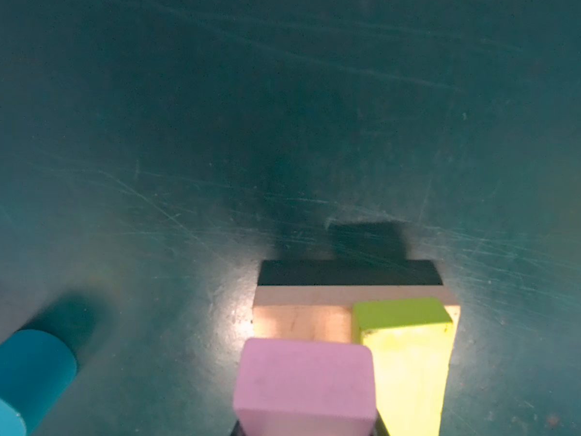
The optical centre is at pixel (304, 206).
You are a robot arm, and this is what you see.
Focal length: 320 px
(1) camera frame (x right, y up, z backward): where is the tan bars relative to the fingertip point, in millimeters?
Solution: [3, 23, -23]
